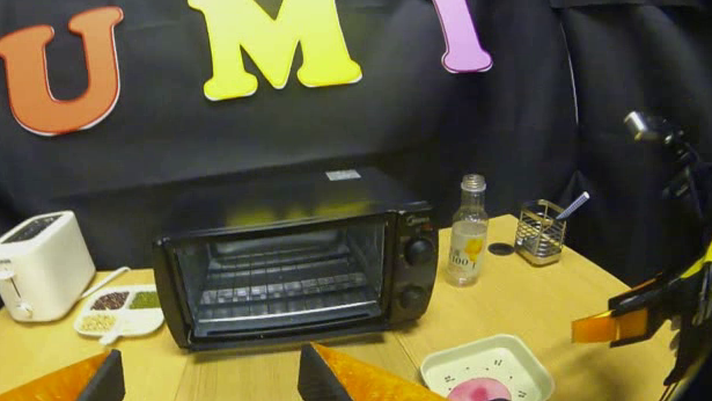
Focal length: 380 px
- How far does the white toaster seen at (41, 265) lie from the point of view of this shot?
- approximately 395 millimeters
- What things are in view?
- Toaster oven, white toaster, bottle, wire basket, dishes, robot grippers
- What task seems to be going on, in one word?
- Cooking
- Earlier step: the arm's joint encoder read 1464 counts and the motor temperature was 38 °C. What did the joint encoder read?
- 1464 counts
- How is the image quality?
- The photo is brightly lit but somewhat soft and low in detail.
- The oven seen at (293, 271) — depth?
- approximately 551 millimeters
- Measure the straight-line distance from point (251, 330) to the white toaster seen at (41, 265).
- approximately 346 millimeters
